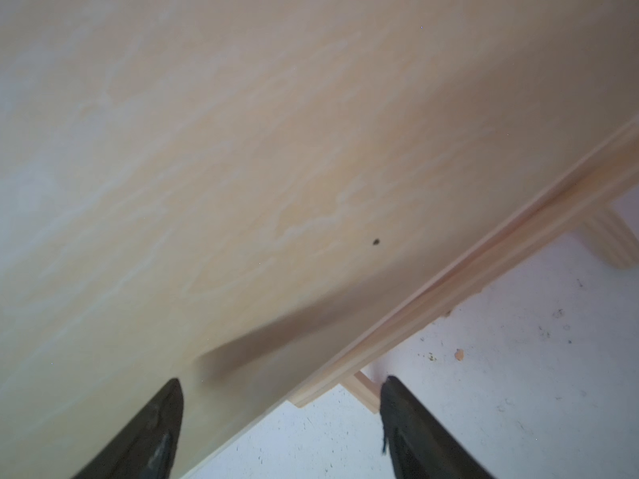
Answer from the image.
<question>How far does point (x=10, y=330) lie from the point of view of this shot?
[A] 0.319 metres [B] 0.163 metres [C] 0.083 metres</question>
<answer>C</answer>
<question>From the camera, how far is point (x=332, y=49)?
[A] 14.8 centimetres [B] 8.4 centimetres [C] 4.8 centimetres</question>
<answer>B</answer>
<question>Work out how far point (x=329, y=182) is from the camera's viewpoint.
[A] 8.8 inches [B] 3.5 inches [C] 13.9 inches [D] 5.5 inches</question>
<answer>B</answer>
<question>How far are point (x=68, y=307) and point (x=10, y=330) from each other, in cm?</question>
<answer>2.4 centimetres</answer>
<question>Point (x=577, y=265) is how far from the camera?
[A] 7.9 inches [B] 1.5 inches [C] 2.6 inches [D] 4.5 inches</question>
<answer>A</answer>
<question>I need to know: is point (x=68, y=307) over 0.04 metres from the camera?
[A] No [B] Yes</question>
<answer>B</answer>
